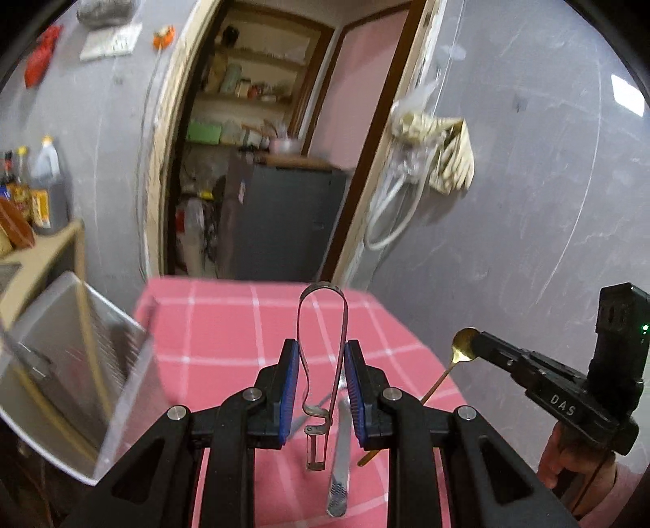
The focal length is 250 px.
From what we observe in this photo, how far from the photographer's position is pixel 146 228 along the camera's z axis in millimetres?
568

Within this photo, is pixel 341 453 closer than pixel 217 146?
Yes

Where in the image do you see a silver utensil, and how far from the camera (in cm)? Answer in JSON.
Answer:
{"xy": [339, 454], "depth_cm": 22.3}

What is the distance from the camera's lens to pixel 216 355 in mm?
296

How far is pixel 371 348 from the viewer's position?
0.389 meters

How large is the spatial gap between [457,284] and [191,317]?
711 mm

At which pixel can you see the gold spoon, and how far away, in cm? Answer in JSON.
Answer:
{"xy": [463, 340], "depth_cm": 17.5}

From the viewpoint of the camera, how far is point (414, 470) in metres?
0.044

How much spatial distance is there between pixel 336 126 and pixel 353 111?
0.582 ft

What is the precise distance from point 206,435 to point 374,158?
3.007ft

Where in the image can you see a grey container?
[80, 366]

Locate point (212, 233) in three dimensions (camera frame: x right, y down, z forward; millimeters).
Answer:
(-748, -338, 1582)

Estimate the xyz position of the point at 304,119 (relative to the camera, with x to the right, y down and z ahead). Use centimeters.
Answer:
(-12.7, -123.1, 159.0)

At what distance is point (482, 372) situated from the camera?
0.599 meters

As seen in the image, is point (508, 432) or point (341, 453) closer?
point (341, 453)

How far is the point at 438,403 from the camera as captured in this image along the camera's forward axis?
30.8 centimetres

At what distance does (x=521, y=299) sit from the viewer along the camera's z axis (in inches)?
19.95

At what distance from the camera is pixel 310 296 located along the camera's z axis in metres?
0.443

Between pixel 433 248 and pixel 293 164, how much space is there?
0.700 m

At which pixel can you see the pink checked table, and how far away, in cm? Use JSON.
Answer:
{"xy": [226, 325], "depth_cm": 33.9}

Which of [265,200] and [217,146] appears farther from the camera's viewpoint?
[217,146]
